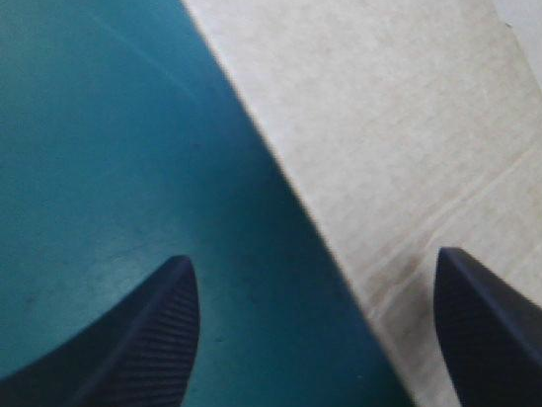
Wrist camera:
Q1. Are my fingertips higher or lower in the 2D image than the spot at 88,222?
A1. Lower.

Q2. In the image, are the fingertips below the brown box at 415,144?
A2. Yes.

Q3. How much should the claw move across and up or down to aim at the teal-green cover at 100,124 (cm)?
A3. 9.2 cm left, then 1.1 cm up.

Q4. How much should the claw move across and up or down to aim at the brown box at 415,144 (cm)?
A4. 2.9 cm right, then 2.6 cm up.

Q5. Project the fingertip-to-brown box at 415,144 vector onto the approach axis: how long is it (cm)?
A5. 3.2 cm.

